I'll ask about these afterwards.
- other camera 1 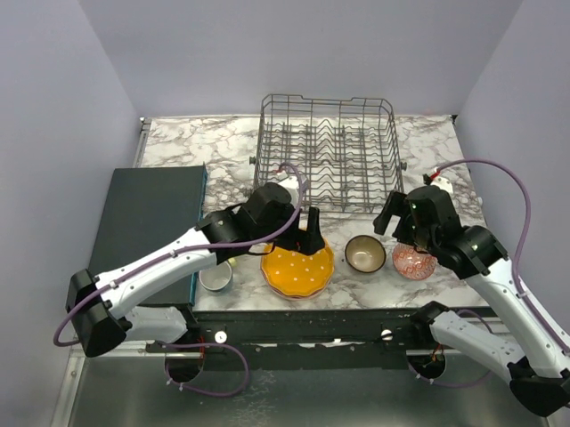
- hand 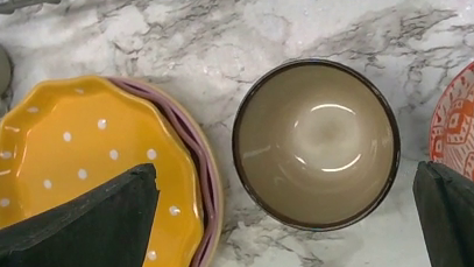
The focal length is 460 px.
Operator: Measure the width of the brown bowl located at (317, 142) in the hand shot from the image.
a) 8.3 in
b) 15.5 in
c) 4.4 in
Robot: c
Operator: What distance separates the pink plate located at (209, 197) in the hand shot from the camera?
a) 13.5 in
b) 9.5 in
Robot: a
